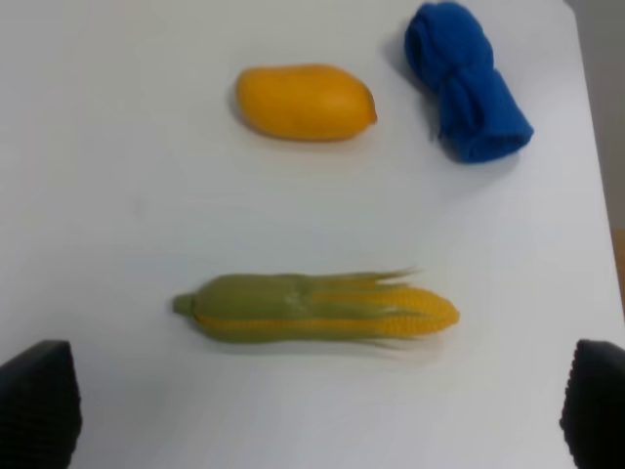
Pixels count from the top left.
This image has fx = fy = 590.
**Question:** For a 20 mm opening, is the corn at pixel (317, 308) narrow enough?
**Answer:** No

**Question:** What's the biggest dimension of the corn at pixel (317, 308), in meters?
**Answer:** 0.20 m or so.

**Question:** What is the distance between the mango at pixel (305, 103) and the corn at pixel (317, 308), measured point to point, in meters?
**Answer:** Best guess: 0.17 m.

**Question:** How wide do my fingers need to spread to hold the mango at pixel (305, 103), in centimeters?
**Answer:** It measures about 6 cm.

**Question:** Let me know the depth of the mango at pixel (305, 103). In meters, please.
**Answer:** Approximately 0.47 m.

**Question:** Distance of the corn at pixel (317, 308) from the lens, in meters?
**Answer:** 0.41 m from the camera.

